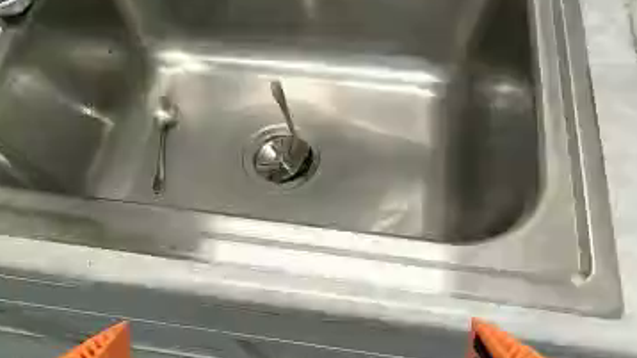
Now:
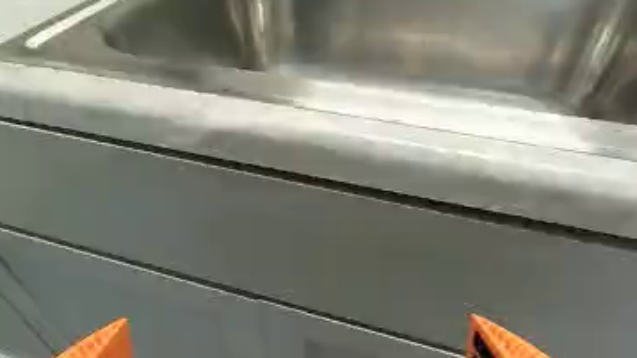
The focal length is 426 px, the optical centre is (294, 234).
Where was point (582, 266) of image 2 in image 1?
[395, 337]
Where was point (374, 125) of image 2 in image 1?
[228, 272]
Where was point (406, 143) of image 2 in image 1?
[253, 289]
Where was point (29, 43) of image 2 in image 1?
out of view
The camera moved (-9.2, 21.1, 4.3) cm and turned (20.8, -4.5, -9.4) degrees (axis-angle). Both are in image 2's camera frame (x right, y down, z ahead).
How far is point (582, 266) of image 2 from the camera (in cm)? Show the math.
In image 1: (395, 337)
Lens distortion: small
Corrected for the turn = (395, 337) rotated by (-20.8, 4.5, 9.4) degrees = (417, 553)
Disparity in y = 553 − 266 = 287 px
Pixels from centre = 553 − 234 = 319 px
Depth = (focal length × move down − pixels from centre × move ahead) / disparity = (426 × 21.1 − 319 × 4.3) / 287 = (8988.6 − 1371.7) / 287 = 7616.9 / 287 = 26.5 cm
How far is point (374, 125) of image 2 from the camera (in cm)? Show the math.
In image 1: (228, 272)
Lens distortion: small
Corrected for the turn = (228, 272) rotated by (-20.8, 4.5, 9.4) degrees = (238, 429)
Disparity in y = 429 − 125 = 304 px
Pixels from centre = 429 − 234 = 195 px
Depth = (focal length × move down − pixels from centre × move ahead) / disparity = (426 × 21.1 − 195 × 4.3) / 304 = (8988.6 − 838.5) / 304 = 8150.1 / 304 = 26.8 cm
